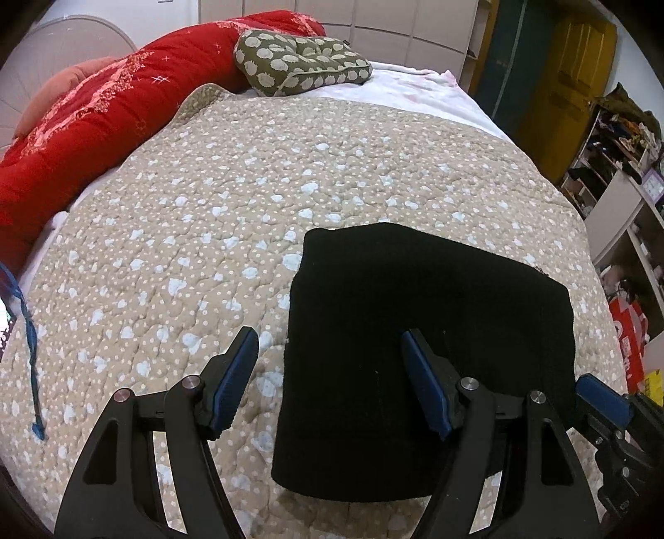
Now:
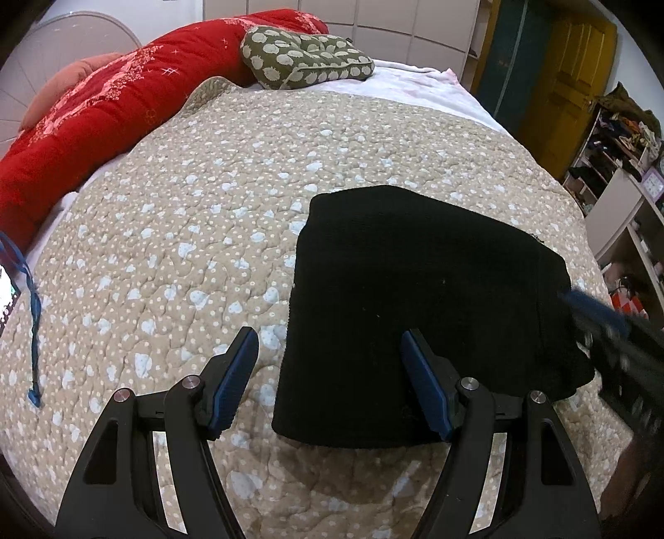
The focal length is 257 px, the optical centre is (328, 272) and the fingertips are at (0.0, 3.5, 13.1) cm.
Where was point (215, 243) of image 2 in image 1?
[205, 279]
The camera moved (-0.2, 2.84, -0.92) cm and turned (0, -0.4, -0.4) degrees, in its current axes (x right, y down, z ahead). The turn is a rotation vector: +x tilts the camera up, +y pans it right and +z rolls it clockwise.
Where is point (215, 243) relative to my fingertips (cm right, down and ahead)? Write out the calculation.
In image 1: (205, 279)
Lens distortion: too large to triangulate
Depth by eye ≈ 19.2 cm
Right of the camera ≈ -9.1 cm
Down from the camera ≈ -2.3 cm
Offset = (right, down, depth) − fingertips = (-9.1, -2.3, 19.2) − (0.0, 3.5, 13.1) = (-9.1, -5.8, 6.1) cm
Between the fingers? no
